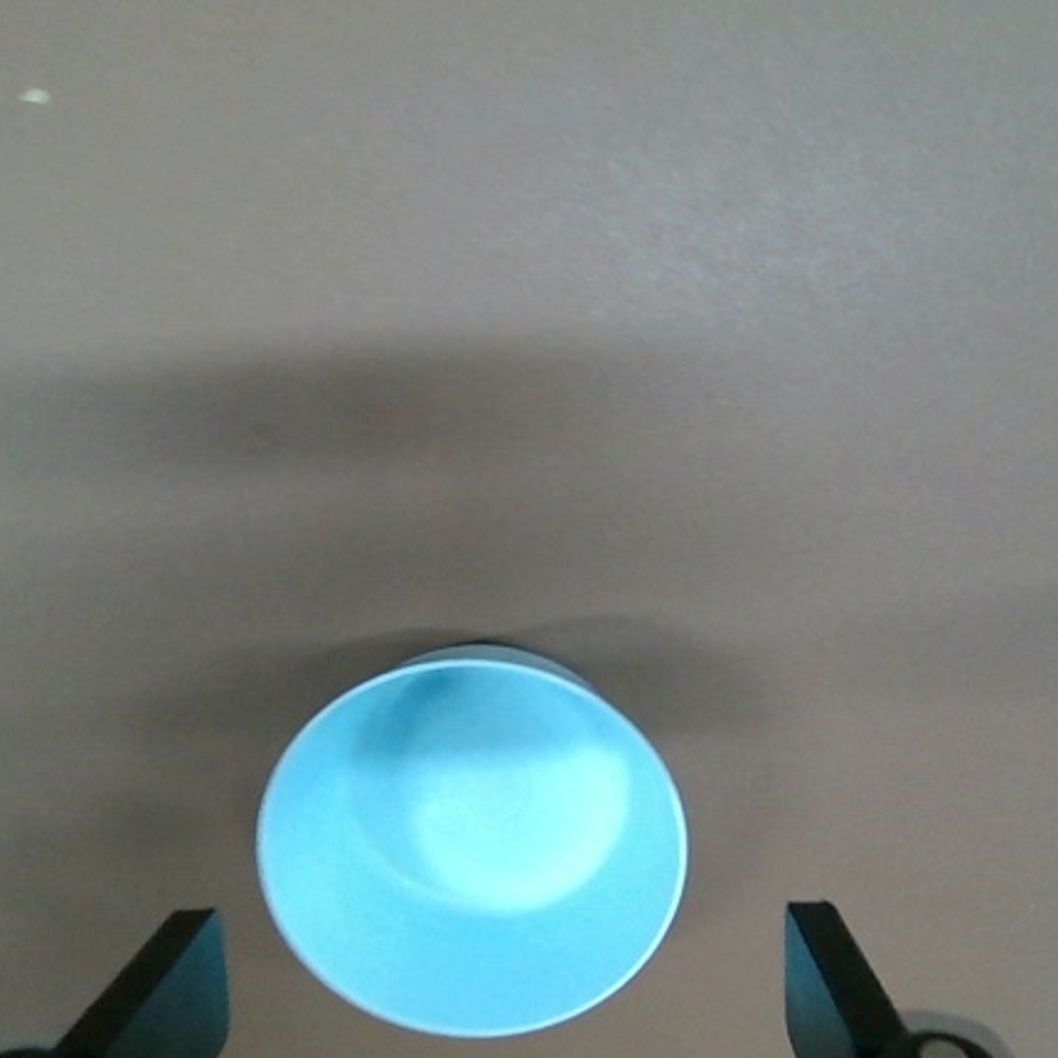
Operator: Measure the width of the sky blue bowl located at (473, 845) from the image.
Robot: 11.8cm
